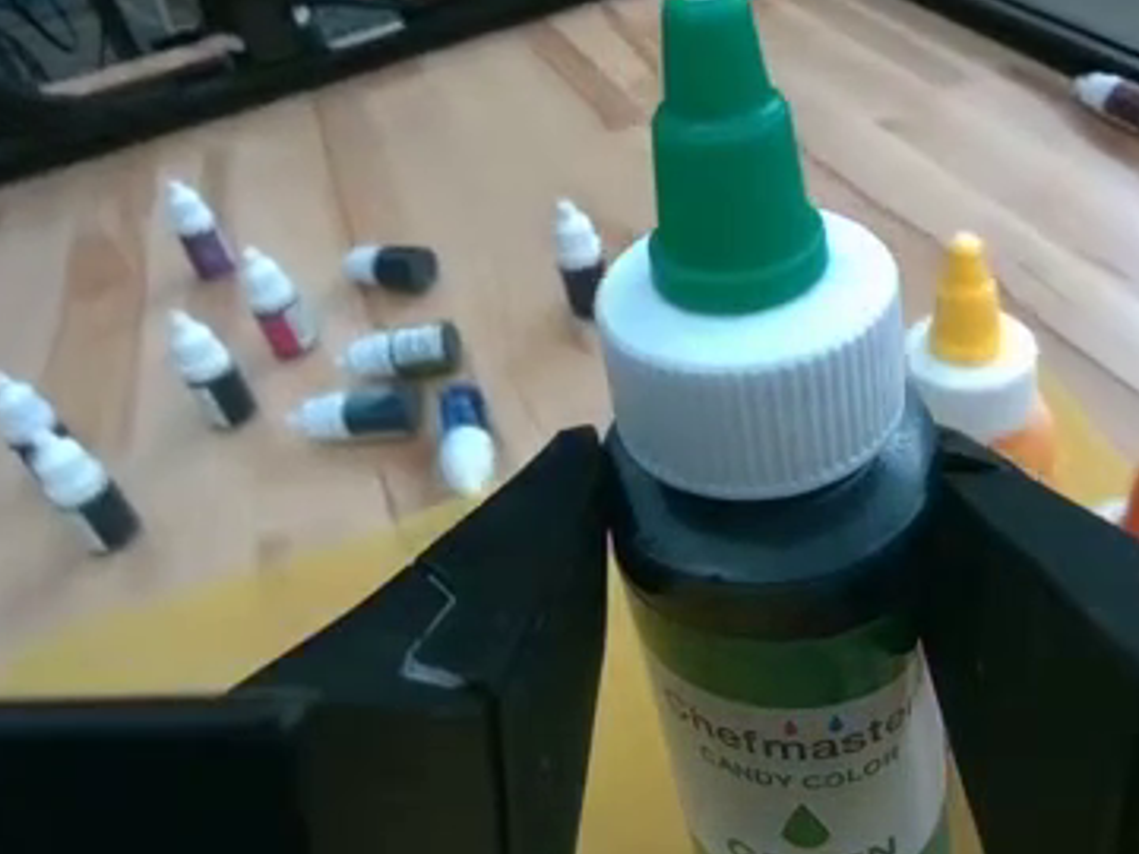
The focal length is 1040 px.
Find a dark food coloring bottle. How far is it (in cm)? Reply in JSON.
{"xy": [200, 358], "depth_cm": 37.5}
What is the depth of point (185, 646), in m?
0.308
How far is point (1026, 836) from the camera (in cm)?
8.0
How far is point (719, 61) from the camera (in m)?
0.076
